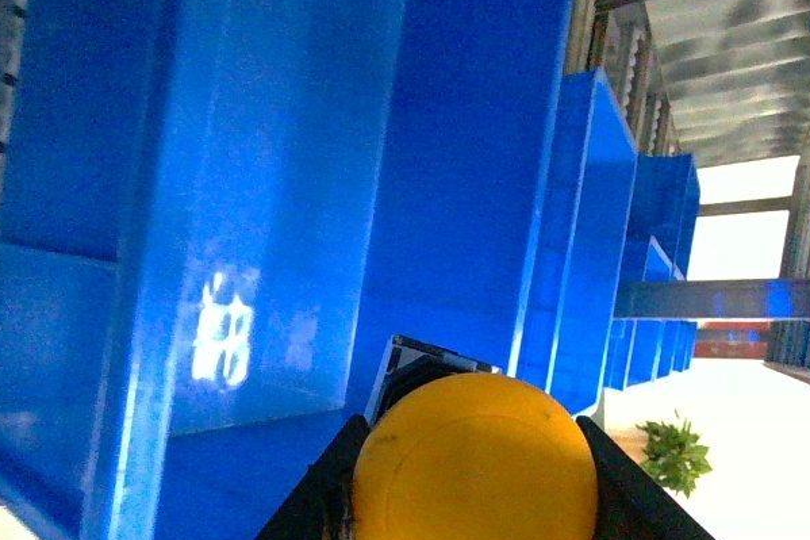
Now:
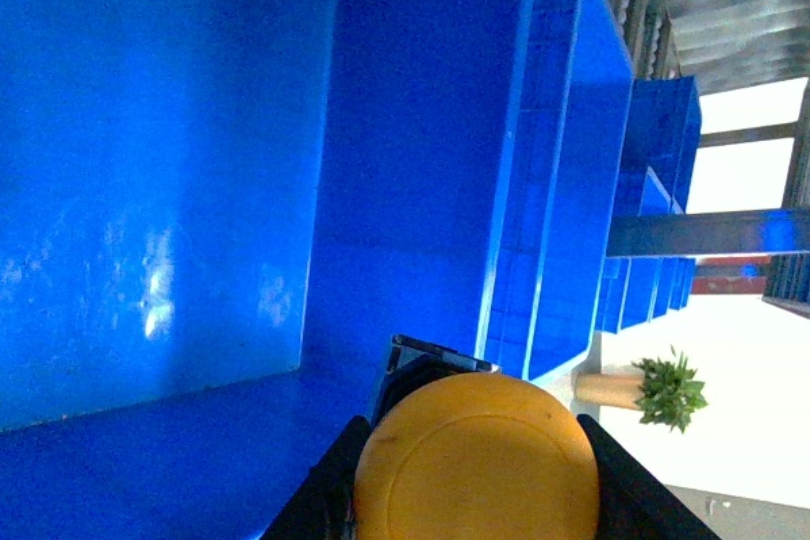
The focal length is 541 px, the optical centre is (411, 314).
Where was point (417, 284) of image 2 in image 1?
[452, 336]
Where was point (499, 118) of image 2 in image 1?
[527, 198]
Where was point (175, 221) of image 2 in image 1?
[256, 275]
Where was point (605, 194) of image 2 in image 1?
[612, 260]
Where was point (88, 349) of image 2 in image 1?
[185, 380]
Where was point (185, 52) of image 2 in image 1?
[274, 140]
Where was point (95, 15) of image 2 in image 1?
[214, 114]
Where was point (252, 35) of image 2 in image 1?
[324, 126]
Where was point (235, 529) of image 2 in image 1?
hidden
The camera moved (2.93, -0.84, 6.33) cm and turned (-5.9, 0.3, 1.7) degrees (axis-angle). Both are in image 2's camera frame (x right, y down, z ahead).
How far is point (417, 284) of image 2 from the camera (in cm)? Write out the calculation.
Same point in image 1: (452, 336)
Lens distortion: small
Corrected for the turn = (452, 336) rotated by (5.9, -0.3, -1.7) degrees = (449, 279)
Parallax in x = 449 - 417 = 32 px
Pixels from centre = 449 - 411 = 38 px
Depth = (focal length · move right - pixels from centre · move ahead) / parallax = (541 · 2.93 - 38 · 6.33) / 32 = (1585.13 - 240.54) / 32 = 1344.59 / 32 = 42.0 cm
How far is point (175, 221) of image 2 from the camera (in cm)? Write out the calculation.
Same point in image 1: (256, 275)
Lens distortion: small
Corrected for the turn = (256, 275) rotated by (5.9, -0.3, -1.7) degrees = (249, 223)
Parallax in x = 249 - 175 = 74 px
Pixels from centre = 249 - 411 = -162 px
Depth = (focal length · move right - pixels from centre · move ahead) / parallax = (541 · 2.93 - (-162) · 6.33) / 74 = (1585.13 - (-1025.46)) / 74 = 2610.59 / 74 = 35.3 cm
